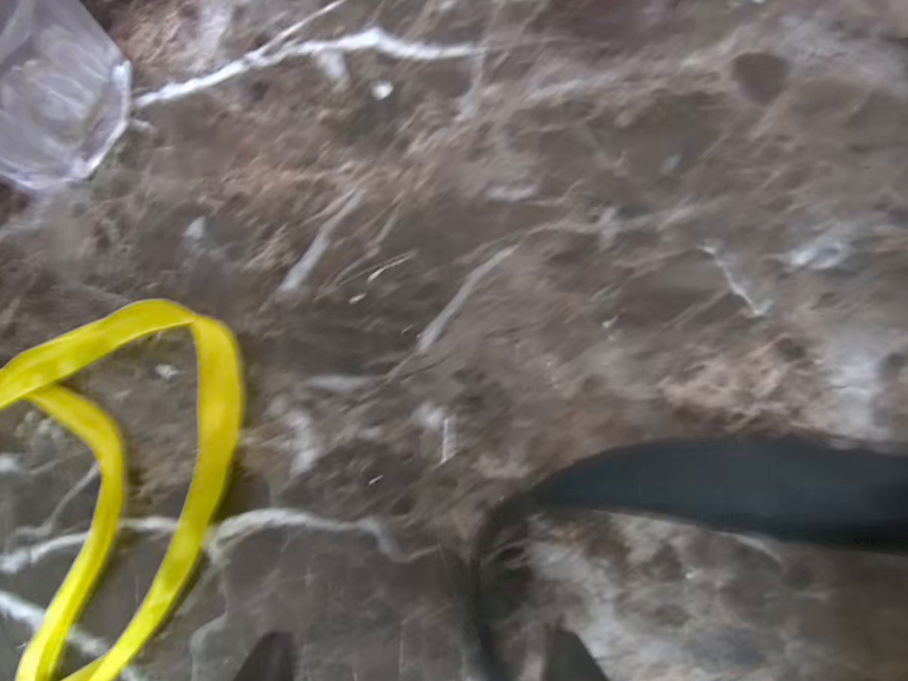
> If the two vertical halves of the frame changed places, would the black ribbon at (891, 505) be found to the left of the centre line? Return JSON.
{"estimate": "yes"}
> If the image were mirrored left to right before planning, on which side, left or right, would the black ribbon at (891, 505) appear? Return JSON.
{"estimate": "left"}
